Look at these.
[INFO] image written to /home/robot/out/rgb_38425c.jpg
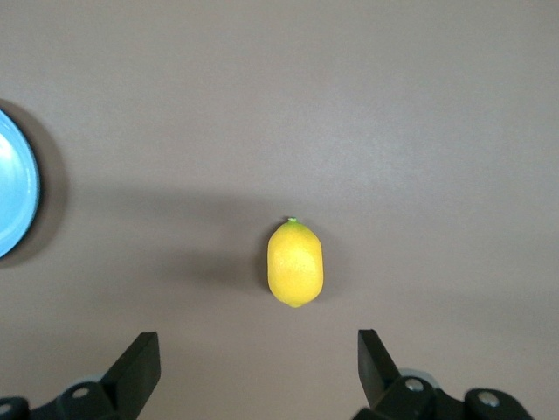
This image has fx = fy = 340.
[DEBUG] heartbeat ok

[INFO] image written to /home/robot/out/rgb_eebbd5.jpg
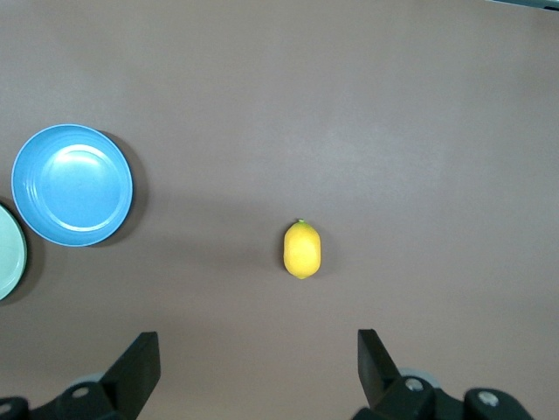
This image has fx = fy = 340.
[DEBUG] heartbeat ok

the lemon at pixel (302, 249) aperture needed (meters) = 0.058
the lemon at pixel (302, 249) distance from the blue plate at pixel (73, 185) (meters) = 0.392
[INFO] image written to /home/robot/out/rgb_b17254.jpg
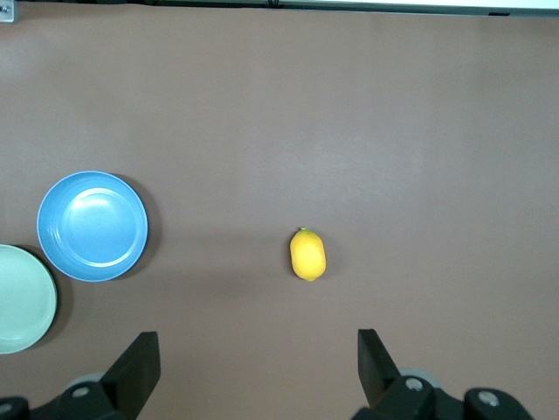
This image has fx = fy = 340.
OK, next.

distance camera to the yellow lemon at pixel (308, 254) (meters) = 0.563
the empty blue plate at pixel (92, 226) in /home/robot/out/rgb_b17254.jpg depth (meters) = 0.609
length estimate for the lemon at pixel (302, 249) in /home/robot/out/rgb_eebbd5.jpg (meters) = 0.093
